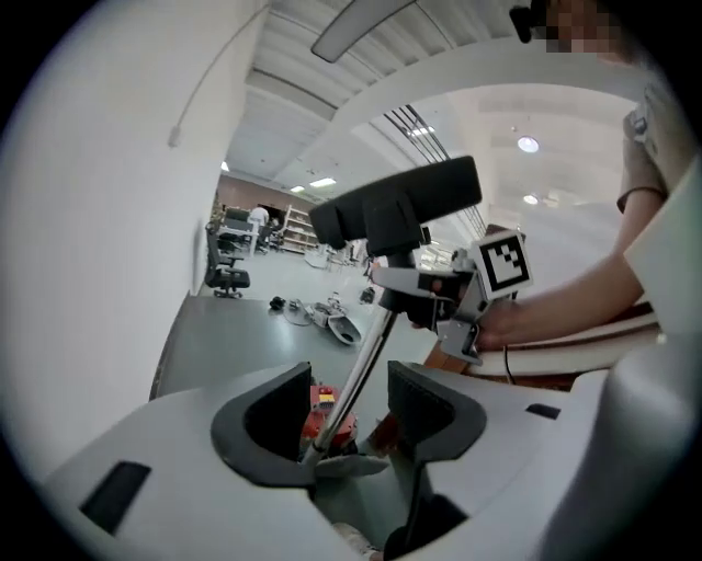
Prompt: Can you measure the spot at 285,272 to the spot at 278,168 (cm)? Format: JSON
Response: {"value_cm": 322.7}

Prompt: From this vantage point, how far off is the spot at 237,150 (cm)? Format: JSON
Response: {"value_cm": 317.6}

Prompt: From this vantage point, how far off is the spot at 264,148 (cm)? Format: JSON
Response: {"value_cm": 299.5}

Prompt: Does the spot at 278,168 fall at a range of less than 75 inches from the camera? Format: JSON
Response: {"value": false}

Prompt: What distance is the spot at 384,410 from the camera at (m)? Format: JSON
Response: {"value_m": 1.078}

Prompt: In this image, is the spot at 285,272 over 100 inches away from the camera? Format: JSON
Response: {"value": true}

